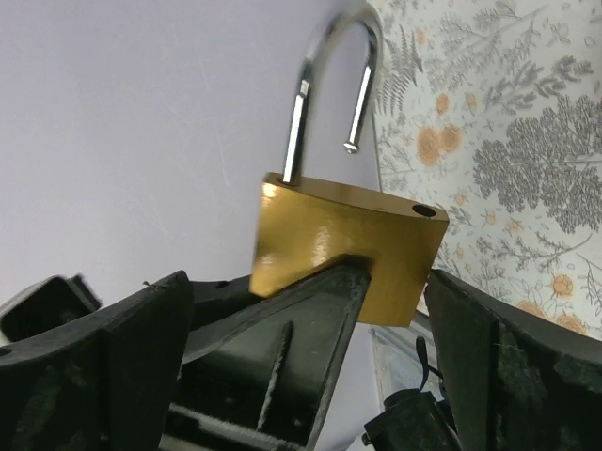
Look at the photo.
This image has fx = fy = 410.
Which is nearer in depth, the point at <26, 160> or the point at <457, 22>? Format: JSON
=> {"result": "point at <457, 22>"}
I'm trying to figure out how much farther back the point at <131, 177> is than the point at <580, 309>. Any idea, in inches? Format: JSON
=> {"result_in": 10.0}
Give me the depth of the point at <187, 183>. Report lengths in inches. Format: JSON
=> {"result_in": 23.8}
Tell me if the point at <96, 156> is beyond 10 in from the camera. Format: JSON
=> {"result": true}
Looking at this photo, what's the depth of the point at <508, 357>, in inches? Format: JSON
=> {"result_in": 3.4}
